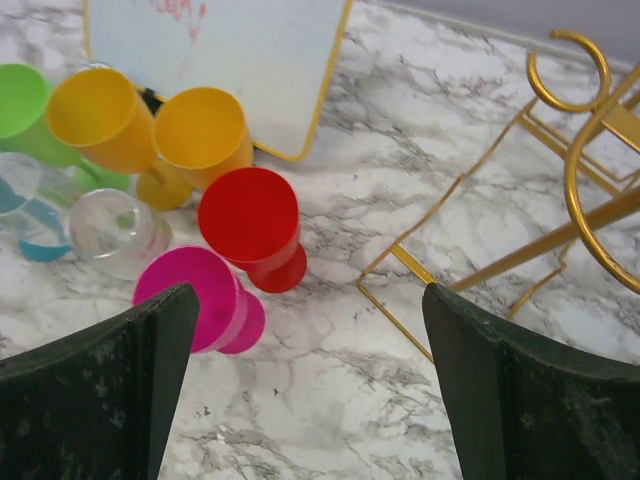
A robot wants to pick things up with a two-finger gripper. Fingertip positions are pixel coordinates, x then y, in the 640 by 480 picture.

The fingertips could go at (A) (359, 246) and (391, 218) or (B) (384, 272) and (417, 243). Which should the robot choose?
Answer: B

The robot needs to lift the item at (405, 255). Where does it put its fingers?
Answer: [[396, 273], [417, 253]]

